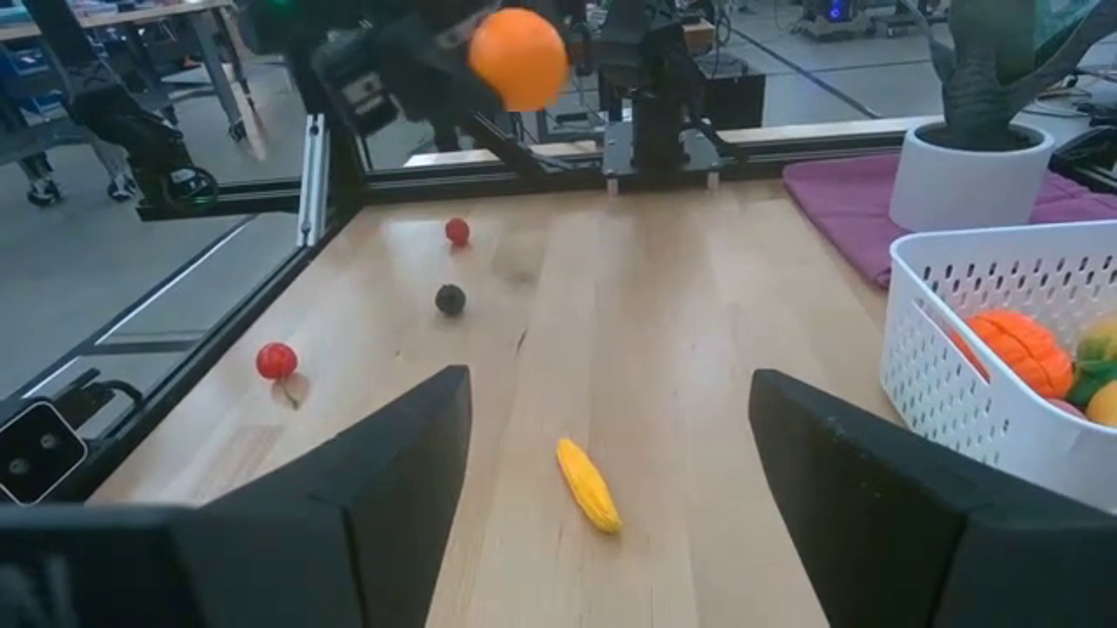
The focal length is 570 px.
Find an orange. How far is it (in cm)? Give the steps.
Position in the image: (517, 49)
Endpoints: (490, 84), (556, 29)
Apparent size = sqrt((556 - 490)^2 + (84 - 29)^2) = 86 px
Physical size: about 4.6 cm
Distance from the camera = focal length * physical size / apparent size = 570 * 4.6 / 86 = 30.5 cm
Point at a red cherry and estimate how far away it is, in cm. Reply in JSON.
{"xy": [456, 225], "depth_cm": 55.7}
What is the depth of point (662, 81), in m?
0.57
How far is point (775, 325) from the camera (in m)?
0.40
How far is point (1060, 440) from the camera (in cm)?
18.6
